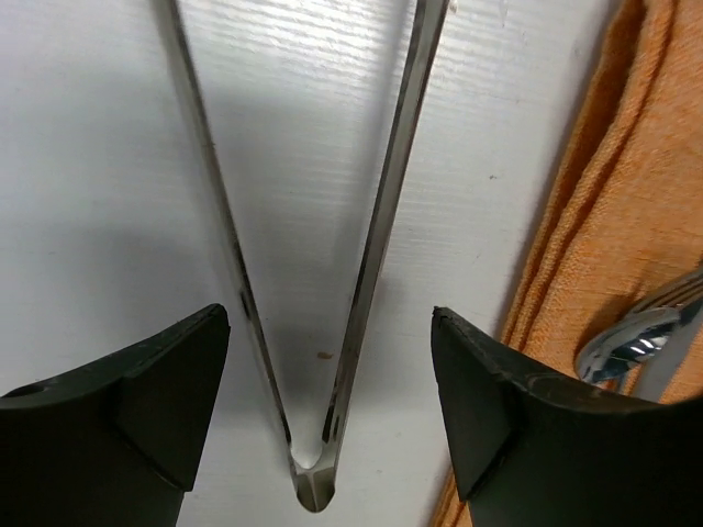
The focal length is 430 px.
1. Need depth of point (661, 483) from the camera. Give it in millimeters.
44
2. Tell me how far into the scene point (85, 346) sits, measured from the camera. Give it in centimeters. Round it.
17
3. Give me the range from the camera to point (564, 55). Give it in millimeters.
153
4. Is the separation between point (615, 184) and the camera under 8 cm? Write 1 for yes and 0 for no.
0
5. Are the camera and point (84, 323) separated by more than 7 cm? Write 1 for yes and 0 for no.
1
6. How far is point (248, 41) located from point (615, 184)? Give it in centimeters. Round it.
13
